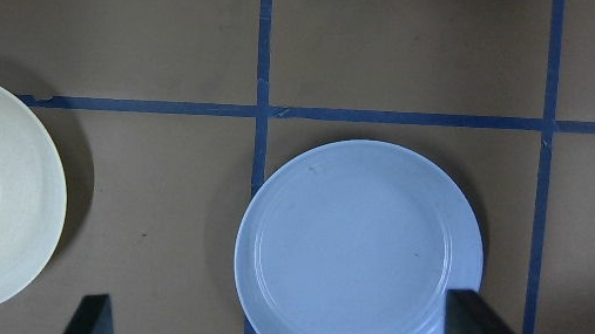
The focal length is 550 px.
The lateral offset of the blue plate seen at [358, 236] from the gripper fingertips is 9.2cm right.
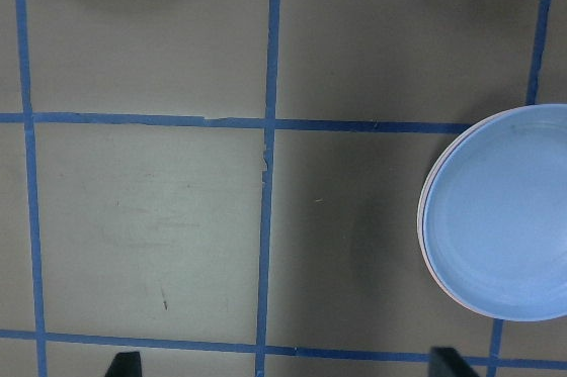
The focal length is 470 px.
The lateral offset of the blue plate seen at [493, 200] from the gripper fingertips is 22.3cm right.
